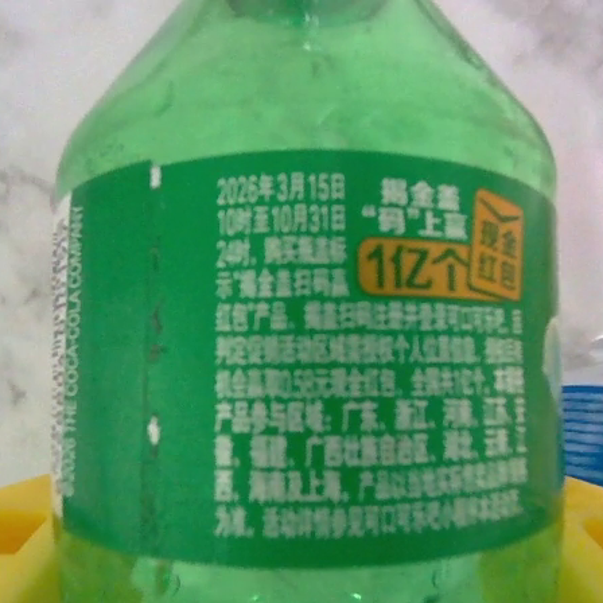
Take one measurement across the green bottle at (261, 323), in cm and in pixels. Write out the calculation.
Actual size: about 6.3 cm
Edge pixels: (55, 323), (555, 323)
Size in the image = 555 - 55 = 500 px
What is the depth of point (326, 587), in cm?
5.1
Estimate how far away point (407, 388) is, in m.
0.054
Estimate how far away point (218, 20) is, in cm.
6.2
